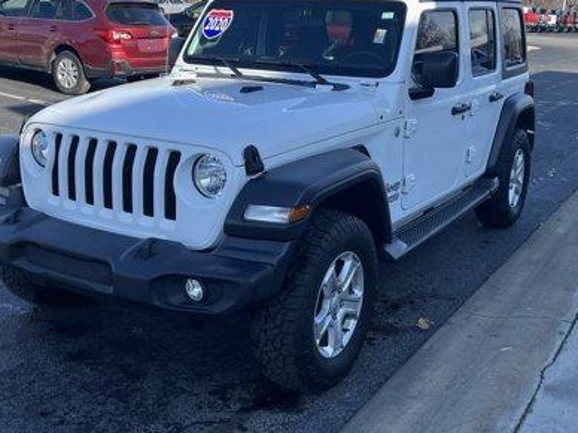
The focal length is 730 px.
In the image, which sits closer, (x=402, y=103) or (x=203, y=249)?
(x=203, y=249)

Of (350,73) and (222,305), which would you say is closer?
(222,305)

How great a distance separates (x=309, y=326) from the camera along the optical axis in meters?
3.24

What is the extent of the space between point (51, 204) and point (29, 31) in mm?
10198

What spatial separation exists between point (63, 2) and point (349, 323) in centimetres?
1051

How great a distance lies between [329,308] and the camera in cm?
351

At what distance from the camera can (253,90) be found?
389cm

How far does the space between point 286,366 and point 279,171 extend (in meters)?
0.86

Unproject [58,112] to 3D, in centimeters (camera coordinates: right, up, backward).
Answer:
(-111, 51, -353)

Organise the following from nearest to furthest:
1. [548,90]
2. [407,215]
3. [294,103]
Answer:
[294,103] → [407,215] → [548,90]

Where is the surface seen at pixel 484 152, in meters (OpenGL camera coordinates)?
(1.49, 0.49, -5.50)

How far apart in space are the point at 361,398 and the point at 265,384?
18.4 inches

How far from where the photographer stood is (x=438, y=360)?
151 inches

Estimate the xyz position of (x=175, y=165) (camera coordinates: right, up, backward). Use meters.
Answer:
(-0.48, 0.22, -3.09)

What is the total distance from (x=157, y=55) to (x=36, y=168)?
9424 millimetres

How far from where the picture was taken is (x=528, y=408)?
10.9 ft

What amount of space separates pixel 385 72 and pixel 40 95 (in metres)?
9.24

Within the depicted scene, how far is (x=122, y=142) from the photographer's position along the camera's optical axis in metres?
3.18

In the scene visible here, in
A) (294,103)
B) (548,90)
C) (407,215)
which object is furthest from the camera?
(548,90)

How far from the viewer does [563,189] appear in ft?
24.9

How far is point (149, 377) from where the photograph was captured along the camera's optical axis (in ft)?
12.0

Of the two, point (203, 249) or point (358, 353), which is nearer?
point (203, 249)

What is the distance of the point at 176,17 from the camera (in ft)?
74.6
